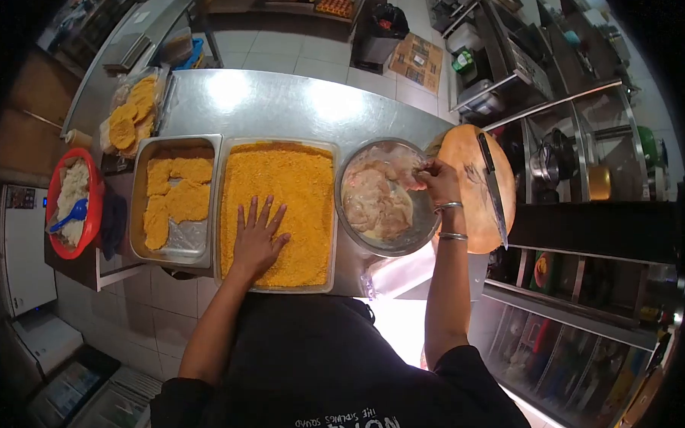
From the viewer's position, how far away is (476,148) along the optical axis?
2.084ft

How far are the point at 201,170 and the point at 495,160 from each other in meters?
0.887

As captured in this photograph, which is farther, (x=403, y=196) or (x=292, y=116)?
(x=403, y=196)

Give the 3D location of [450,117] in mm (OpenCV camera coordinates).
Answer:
(1032, -945, 1931)

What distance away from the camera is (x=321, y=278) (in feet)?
1.843

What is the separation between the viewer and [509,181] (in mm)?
669

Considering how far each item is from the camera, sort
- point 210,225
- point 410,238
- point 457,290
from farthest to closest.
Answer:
point 410,238 > point 210,225 > point 457,290

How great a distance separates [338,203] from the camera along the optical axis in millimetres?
500

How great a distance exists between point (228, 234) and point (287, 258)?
0.159 meters

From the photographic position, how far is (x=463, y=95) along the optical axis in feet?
6.187

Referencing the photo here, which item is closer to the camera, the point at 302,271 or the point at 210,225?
the point at 210,225

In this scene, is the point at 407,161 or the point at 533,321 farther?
the point at 533,321

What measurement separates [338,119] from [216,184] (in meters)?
0.367

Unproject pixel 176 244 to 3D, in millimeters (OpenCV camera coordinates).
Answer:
(-442, 71, 501)

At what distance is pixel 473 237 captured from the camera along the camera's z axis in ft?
1.998

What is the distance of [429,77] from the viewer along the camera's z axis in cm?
197.1

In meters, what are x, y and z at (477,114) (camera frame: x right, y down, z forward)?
(1.438, -1.097, 2.034)

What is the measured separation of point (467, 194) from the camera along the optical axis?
61.5cm

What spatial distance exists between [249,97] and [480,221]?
772mm

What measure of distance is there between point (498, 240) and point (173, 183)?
101.0 centimetres

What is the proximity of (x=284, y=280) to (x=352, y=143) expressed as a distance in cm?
39.8

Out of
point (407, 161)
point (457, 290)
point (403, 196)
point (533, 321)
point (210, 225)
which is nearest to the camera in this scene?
point (457, 290)

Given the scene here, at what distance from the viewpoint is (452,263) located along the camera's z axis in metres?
0.410
